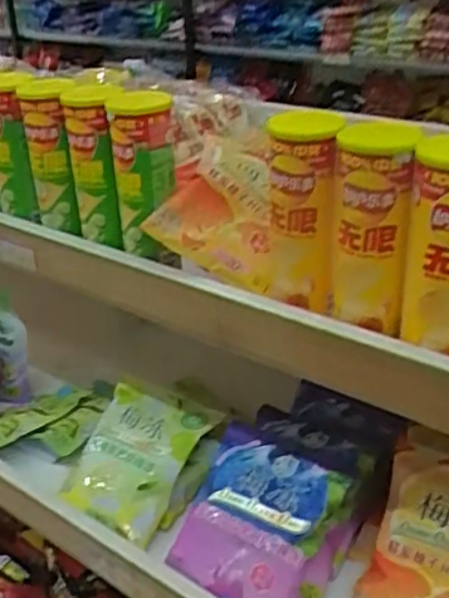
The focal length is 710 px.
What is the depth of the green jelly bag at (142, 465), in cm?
92.2
